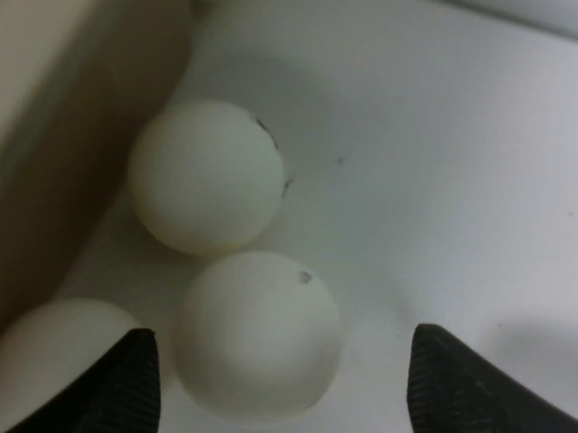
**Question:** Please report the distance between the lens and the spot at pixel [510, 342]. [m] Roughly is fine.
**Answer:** 0.15 metres

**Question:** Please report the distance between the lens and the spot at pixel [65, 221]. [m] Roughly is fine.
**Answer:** 0.14 metres

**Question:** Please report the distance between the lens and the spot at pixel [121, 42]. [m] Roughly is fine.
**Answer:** 0.13 metres

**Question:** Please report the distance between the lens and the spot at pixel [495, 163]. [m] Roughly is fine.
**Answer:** 0.17 metres

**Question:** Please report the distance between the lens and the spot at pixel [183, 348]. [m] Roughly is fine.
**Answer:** 0.13 metres

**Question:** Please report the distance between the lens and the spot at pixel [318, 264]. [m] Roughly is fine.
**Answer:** 0.17 metres

